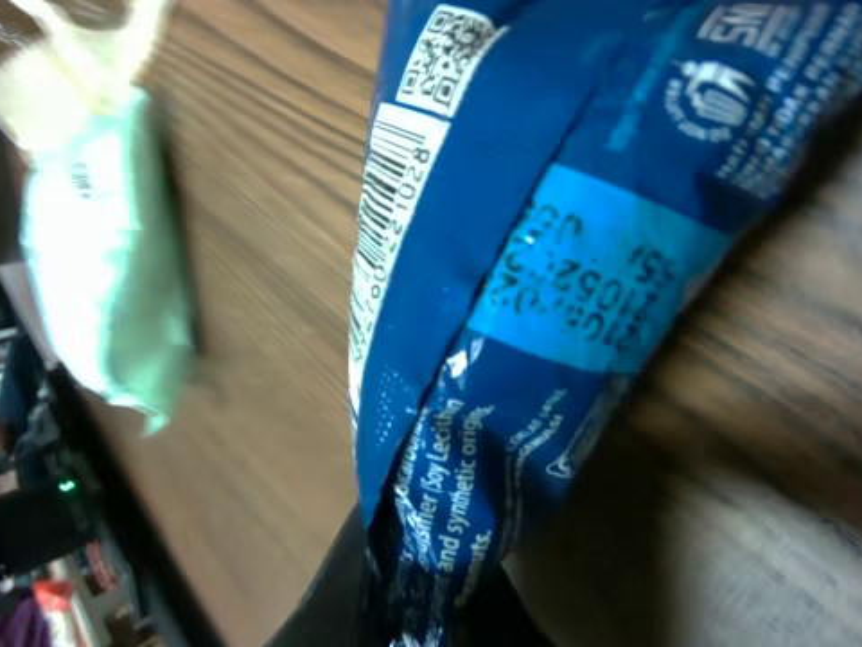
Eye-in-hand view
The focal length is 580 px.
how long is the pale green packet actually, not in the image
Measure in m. 0.11 metres
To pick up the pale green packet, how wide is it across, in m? 0.06 metres
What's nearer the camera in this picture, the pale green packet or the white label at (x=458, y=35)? The white label
